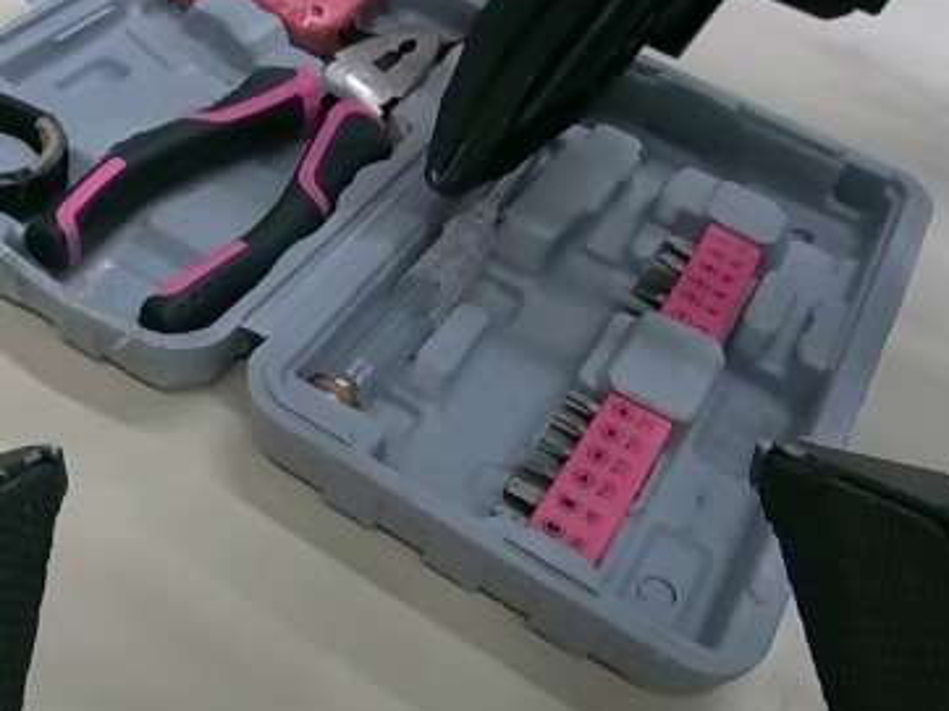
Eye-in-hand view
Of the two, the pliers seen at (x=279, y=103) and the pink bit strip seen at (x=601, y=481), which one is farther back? pliers
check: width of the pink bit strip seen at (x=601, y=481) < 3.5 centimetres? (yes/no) Yes
